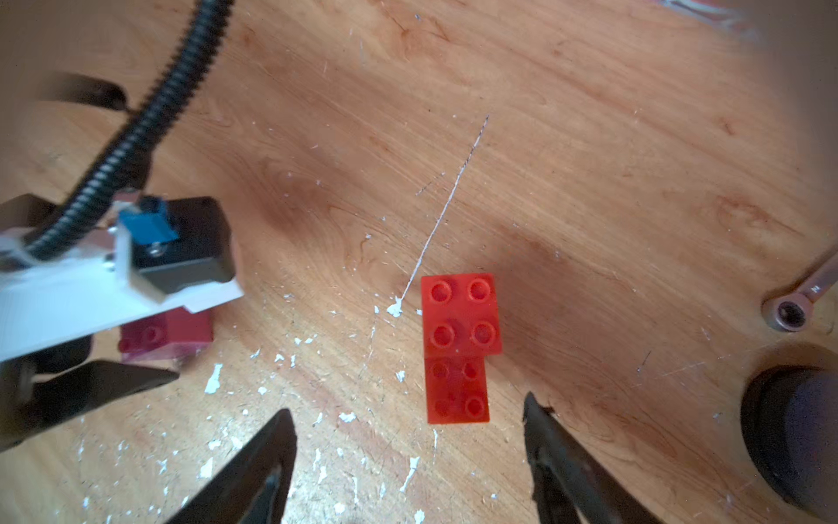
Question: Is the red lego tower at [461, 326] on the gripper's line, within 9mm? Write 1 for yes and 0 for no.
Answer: 0

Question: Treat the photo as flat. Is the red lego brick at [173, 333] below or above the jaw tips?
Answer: In the photo, the red lego brick at [173, 333] is above the jaw tips.

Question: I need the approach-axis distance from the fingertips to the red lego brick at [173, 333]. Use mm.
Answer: Roughly 86mm.

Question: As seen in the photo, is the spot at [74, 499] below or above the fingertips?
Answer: In the photo, the spot at [74, 499] is below the fingertips.

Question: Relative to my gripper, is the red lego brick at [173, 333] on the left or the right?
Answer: Pretty sure it's left.

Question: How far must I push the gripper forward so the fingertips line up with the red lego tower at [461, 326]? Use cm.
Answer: Looks like 3.4cm.

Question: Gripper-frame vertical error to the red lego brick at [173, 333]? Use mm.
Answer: It's 40mm down in the gripper's frame.

